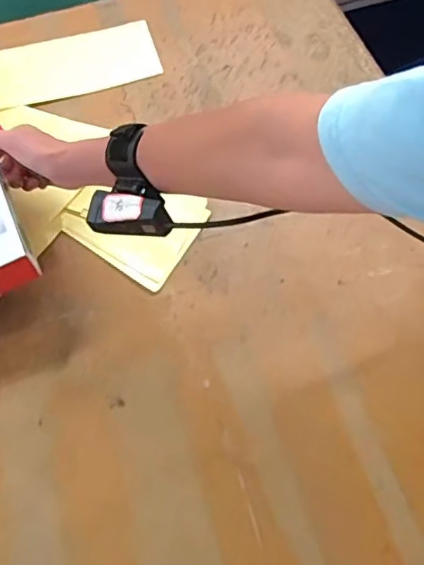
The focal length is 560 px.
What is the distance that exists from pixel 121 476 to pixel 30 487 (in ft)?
0.263

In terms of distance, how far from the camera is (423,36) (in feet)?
5.051

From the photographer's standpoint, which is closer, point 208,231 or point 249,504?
point 249,504

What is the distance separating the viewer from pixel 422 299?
1.981ft

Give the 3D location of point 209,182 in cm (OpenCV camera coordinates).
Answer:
(-0.2, -7.7, 41.7)

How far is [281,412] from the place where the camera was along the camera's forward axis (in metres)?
0.565

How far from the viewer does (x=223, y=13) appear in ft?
2.357

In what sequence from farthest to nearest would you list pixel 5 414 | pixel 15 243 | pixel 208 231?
pixel 208 231 → pixel 5 414 → pixel 15 243

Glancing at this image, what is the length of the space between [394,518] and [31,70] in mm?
618

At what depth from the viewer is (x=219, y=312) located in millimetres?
597

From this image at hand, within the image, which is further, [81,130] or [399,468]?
[81,130]

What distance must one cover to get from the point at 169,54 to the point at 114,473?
0.489 m

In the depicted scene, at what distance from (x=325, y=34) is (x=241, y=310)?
404mm

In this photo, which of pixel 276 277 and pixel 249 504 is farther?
pixel 276 277

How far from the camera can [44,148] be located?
505 mm

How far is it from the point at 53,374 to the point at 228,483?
186 millimetres

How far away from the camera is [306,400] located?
0.567 metres

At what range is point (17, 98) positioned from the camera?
67.1 centimetres

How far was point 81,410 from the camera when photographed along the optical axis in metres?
0.566

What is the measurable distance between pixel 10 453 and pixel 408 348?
0.384 m

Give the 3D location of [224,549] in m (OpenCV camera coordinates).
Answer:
(0.007, 0.208, 0.539)

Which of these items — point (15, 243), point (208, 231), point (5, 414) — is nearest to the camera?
point (15, 243)

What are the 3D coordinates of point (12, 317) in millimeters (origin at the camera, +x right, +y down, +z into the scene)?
(-205, 31, 587)
